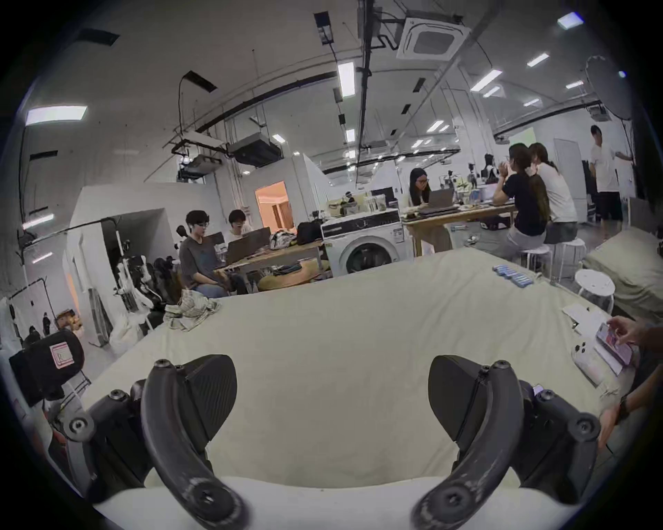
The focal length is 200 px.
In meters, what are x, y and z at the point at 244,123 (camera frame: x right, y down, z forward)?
(-3.112, -5.075, 5.393)

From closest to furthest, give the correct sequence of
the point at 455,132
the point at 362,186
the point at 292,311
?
the point at 292,311
the point at 455,132
the point at 362,186

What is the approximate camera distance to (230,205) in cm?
555.5

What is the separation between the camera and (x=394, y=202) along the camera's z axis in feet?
5.03

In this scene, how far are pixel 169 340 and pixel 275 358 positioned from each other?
656 mm

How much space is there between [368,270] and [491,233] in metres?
3.41

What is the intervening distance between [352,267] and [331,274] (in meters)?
0.22

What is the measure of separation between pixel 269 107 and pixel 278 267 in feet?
20.08

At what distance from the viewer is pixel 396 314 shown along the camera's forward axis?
0.59 meters

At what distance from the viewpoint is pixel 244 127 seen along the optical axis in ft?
17.79

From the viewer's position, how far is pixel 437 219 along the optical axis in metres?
1.25

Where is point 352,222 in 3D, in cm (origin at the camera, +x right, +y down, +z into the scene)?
(14.8, -30.3, 136.9)

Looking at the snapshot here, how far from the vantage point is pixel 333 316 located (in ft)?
2.24

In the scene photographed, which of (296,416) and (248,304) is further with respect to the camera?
(248,304)

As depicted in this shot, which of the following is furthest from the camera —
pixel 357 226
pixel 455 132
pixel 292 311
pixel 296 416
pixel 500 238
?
pixel 455 132

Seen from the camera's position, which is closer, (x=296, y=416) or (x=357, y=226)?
(x=296, y=416)

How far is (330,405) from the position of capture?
0.33 meters

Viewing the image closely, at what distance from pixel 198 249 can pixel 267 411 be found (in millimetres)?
1833

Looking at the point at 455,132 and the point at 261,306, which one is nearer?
the point at 261,306

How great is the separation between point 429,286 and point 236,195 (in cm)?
643.2

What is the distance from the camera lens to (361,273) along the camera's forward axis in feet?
3.51

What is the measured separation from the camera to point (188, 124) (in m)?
3.45

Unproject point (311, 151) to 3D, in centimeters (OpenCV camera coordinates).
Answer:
(-77.9, -452.5, 696.3)
